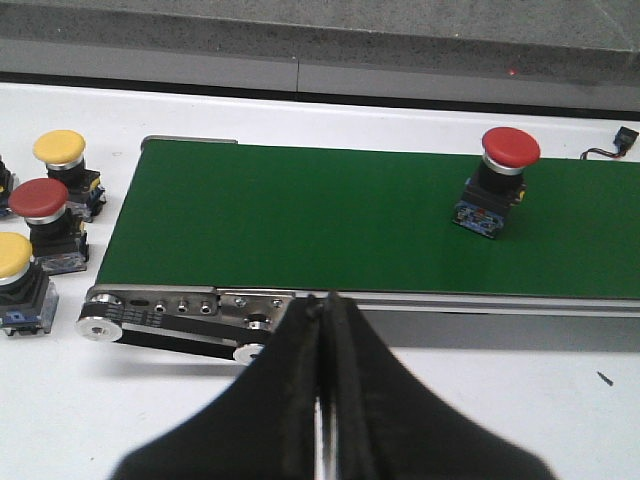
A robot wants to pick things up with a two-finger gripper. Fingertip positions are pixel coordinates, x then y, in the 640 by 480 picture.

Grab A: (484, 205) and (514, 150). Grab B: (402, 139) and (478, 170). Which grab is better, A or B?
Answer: A

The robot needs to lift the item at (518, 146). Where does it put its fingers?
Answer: [[456, 161], [538, 193]]

